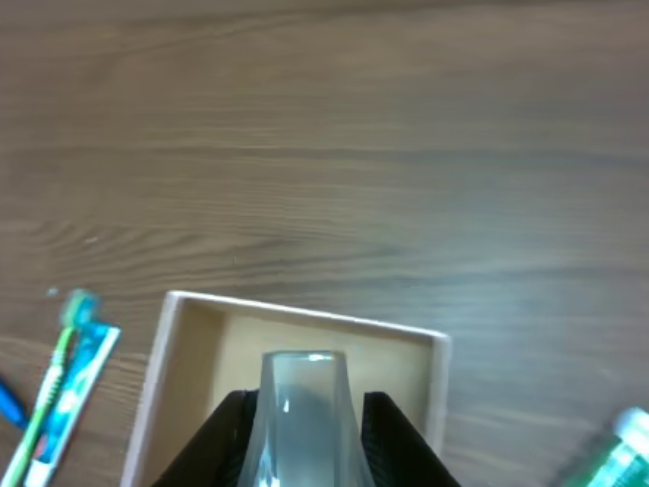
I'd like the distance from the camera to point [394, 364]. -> 38.5 cm
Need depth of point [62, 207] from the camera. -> 48.9 cm
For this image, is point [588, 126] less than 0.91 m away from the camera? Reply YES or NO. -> YES
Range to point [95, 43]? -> 54.7 cm
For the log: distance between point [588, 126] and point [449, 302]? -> 19.3 cm
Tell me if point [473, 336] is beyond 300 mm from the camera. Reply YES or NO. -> YES
